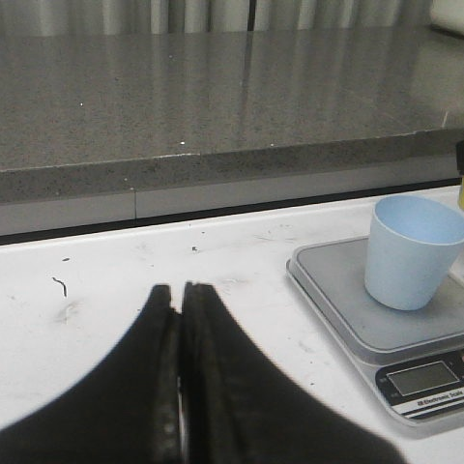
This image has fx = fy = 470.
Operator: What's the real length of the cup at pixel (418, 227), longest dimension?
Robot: 101 mm.
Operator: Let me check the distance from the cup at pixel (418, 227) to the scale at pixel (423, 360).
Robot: 112 mm.
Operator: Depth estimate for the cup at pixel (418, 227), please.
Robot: 422 mm.
